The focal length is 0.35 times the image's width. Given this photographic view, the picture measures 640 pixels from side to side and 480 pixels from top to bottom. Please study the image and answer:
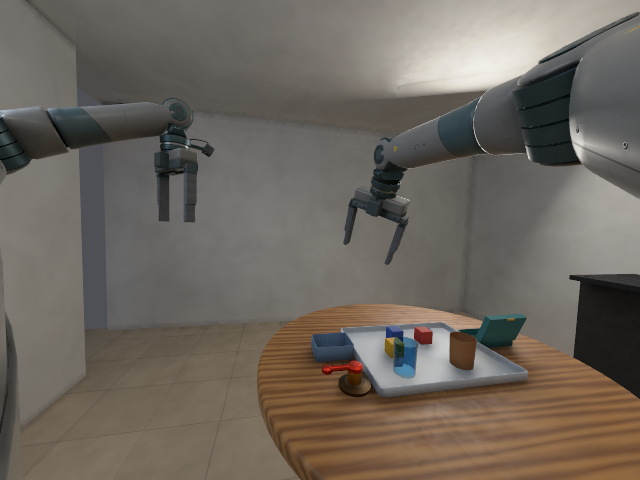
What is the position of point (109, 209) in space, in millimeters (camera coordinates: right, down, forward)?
(-2167, -314, 2490)

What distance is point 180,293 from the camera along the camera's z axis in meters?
2.67

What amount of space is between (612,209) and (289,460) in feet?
9.51

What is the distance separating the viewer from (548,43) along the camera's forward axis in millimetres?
1524

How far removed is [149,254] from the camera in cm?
258.9

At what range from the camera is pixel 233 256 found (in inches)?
108.71

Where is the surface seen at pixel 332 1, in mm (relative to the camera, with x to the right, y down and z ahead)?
(66, -1262, 1279)

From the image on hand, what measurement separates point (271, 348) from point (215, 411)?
103.3 cm

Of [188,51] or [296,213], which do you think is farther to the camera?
[296,213]

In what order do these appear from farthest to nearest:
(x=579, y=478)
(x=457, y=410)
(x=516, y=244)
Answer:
1. (x=516, y=244)
2. (x=457, y=410)
3. (x=579, y=478)

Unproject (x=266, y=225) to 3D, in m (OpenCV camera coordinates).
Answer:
(-0.622, -0.169, 2.812)

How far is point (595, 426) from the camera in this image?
55.8cm

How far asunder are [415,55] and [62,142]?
6.492ft

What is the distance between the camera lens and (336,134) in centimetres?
290.7

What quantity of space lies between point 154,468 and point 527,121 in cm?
179.2

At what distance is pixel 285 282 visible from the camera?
9.509 feet

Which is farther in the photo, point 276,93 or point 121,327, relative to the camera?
point 121,327

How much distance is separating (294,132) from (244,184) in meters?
0.84

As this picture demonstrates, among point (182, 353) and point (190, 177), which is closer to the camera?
point (190, 177)

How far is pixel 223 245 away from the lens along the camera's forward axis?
2732 mm

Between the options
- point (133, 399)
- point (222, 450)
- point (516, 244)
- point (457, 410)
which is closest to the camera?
point (457, 410)

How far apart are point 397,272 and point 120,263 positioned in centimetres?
318.7

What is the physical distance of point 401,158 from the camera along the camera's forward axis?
1.546ft
